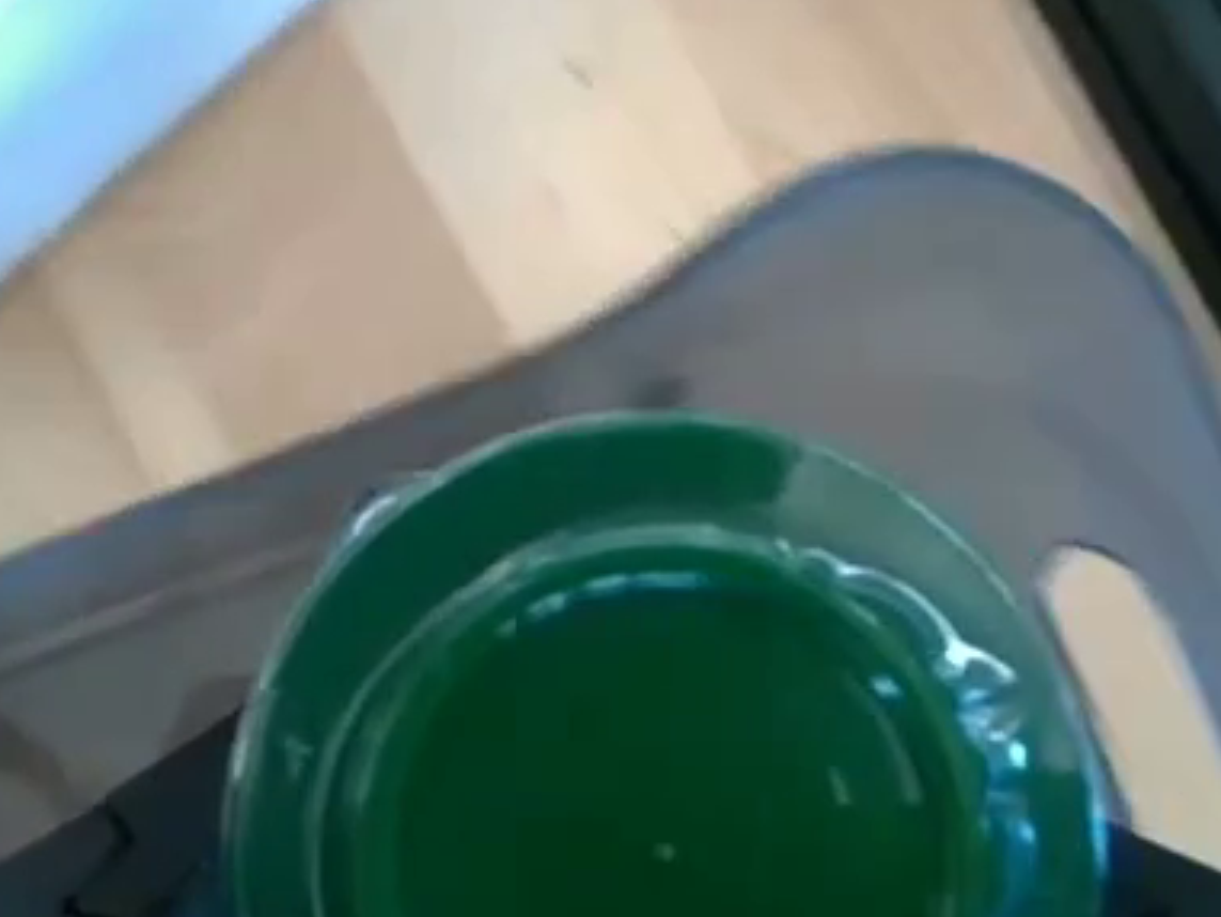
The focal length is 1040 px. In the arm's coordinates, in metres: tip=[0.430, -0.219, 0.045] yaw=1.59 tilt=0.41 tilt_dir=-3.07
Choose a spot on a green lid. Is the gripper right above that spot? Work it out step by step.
Green lid: at (674, 771)
Spot straight below the gripper: (560, 719)
Offset right in the picture ≈ 0.002 m
Offset up in the picture ≈ 0.003 m
Picture right, in the arm's axes = (cos(yaw), sin(yaw)) = (cos(1.59), sin(1.59)) = (-0.019, 1.000)
Picture up, in the arm's axes = (-sin(yaw), cos(yaw)) = (-1.000, -0.019)
Move = offset right × picture right + offset up × picture up = 0.002 × (-0.019, 1.000) + 0.003 × (-1.000, -0.019) = (-0.003, 0.002) m
Goal = tip + move = (0.430, -0.219) + (-0.003, 0.002) = (0.427, -0.217) m
Length of the move = √((-0.003)² + 0.002²) = 0.004 m
Lined up (within 0.02 m)? 0.004 < 0.02, so yes
